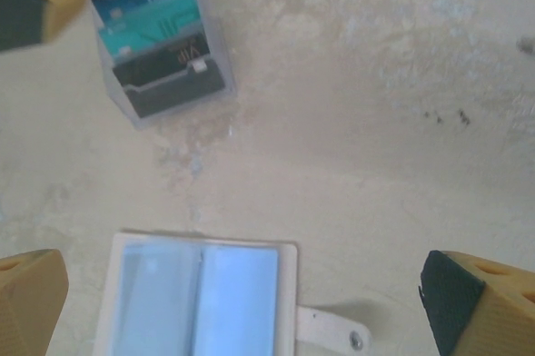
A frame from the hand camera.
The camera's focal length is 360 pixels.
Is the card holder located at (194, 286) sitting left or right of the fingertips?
left
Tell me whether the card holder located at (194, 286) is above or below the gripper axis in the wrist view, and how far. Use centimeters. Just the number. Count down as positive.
15.6
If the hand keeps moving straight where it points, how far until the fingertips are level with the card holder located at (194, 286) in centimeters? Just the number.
12.8
